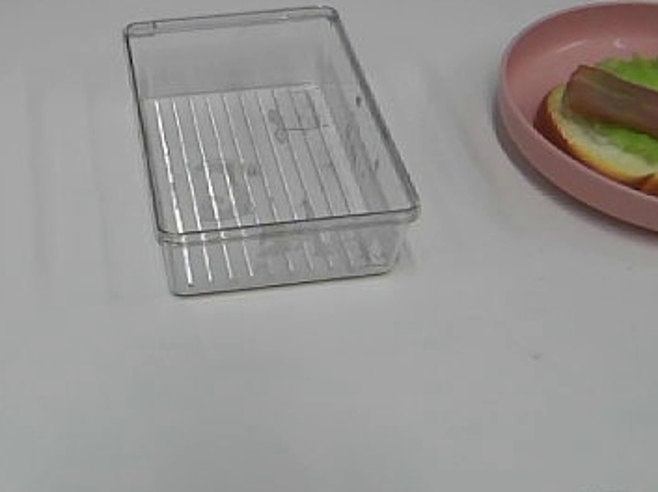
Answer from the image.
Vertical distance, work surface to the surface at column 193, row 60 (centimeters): 2.4
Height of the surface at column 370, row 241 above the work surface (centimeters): 2.7
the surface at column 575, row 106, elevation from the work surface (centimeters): 3.5
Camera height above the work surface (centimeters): 35.6
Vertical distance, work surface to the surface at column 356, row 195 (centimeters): 0.0
